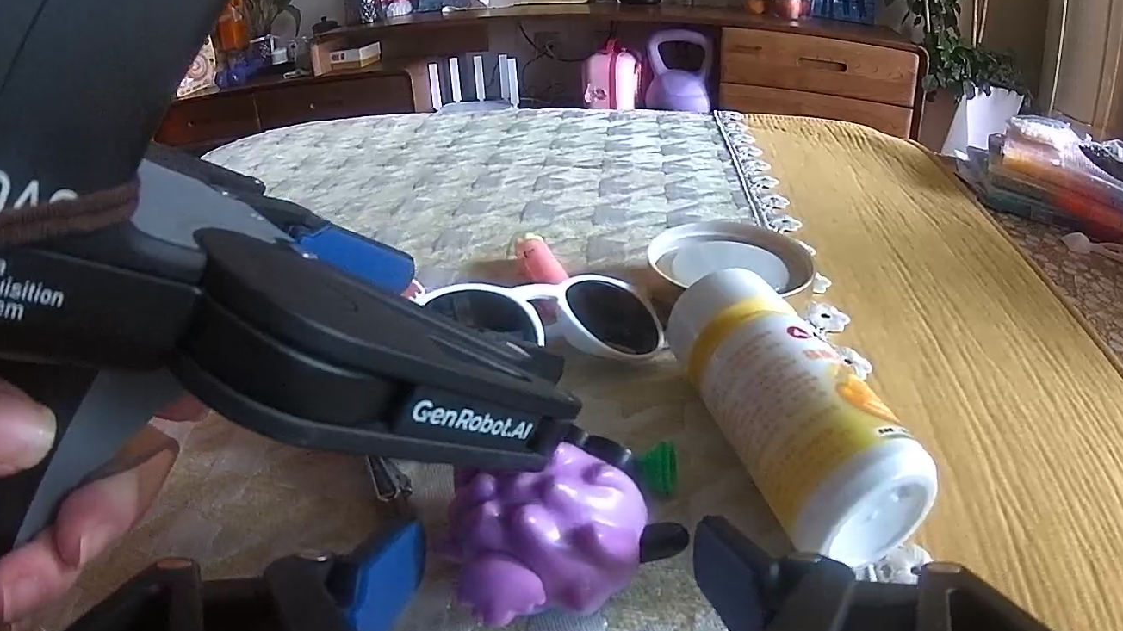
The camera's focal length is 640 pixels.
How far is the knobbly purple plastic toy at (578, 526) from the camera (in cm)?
14.9
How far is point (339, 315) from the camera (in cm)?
9.3
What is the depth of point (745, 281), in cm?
21.4
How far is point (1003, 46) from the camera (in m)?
1.228
